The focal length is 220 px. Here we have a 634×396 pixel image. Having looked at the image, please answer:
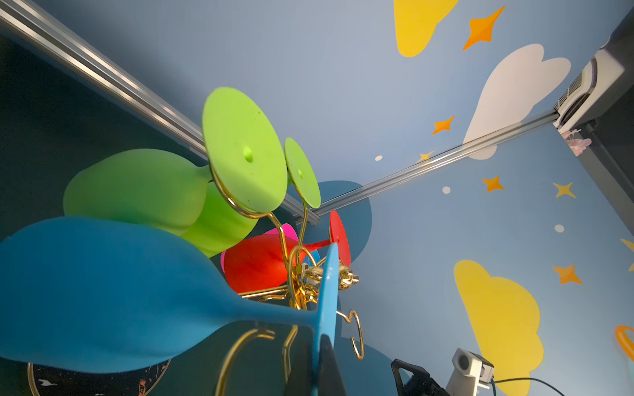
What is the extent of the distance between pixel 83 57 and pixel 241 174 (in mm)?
341

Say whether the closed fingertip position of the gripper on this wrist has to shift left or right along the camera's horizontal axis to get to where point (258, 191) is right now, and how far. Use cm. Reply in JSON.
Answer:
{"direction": "left", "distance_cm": 3.3}

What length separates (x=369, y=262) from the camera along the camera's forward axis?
0.84 m

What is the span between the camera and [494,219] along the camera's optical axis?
708 millimetres

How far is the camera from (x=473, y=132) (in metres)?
0.71

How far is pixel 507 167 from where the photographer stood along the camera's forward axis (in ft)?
2.37

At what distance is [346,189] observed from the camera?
88.8cm

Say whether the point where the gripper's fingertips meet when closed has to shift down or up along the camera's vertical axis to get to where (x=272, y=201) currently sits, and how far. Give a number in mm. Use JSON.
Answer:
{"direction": "up", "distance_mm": 62}

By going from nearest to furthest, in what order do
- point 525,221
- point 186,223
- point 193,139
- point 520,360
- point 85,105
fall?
point 186,223
point 85,105
point 193,139
point 520,360
point 525,221

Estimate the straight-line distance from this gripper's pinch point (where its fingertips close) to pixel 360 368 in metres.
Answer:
0.82

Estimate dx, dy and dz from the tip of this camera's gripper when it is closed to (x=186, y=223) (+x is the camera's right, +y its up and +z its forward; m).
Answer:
(-0.097, 0.048, 0.079)

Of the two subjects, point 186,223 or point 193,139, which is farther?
point 193,139

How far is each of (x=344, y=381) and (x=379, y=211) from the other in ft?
1.91

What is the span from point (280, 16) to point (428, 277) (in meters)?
0.76

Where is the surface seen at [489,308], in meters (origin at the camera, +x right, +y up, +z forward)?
(0.533, -0.246, 0.666)

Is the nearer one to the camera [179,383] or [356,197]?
[179,383]

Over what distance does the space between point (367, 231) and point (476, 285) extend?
1.224 feet

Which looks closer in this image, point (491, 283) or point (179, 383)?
point (179, 383)

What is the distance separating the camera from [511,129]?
717 mm

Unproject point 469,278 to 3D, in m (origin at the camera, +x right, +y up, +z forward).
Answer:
(0.496, -0.171, 0.703)

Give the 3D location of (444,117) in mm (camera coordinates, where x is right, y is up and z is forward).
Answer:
(364, 263, 611)

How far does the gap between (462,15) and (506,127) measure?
0.50 meters

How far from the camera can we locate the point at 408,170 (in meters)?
0.82

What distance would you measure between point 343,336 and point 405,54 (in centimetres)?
80.2

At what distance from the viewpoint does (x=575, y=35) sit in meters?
0.46

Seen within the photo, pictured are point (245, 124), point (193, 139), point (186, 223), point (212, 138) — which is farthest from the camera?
point (193, 139)

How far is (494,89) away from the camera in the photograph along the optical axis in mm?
555
